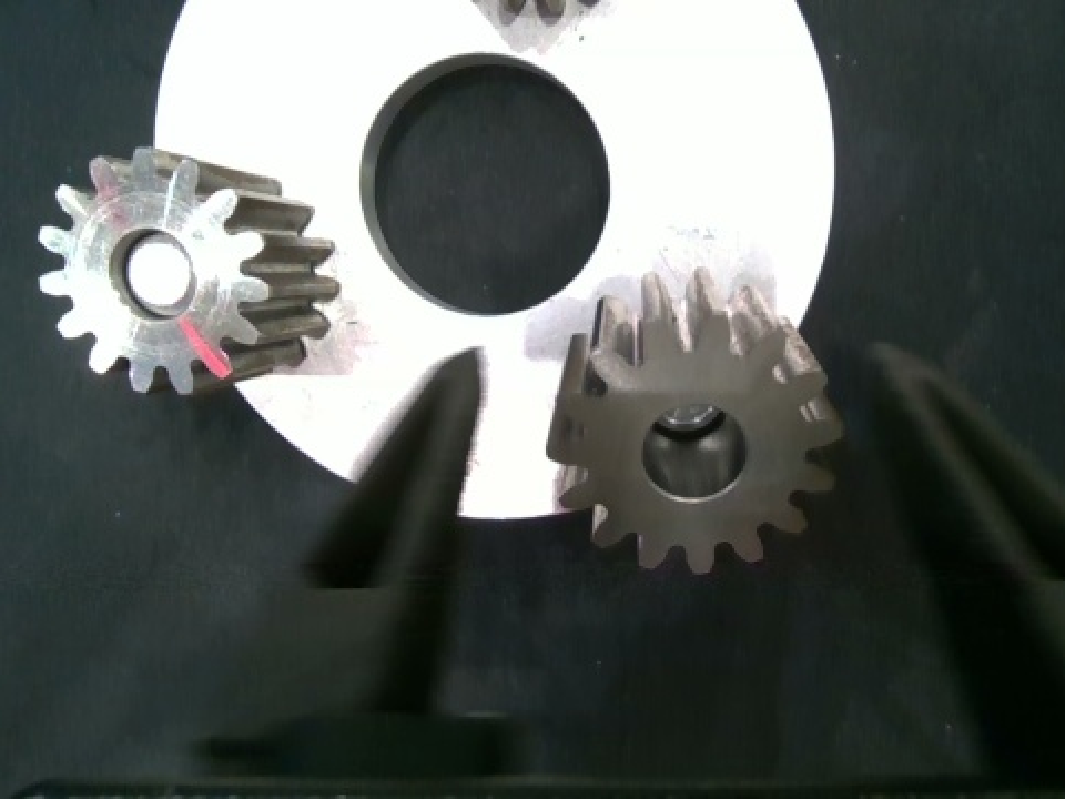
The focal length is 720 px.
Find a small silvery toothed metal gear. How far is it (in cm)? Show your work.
Location: (189, 280)
Opposite edges: (157, 386), (214, 165)
Size in the image = √((214 − 157)² + (386 − 165)²) = 228 px
Physical size ≈ 4.0 cm
Distance from the camera = focal length × physical size / size in the image = 720 × 4.0 / 228 = 12.6 cm
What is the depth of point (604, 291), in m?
0.143
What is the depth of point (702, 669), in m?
0.166
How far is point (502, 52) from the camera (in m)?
0.137
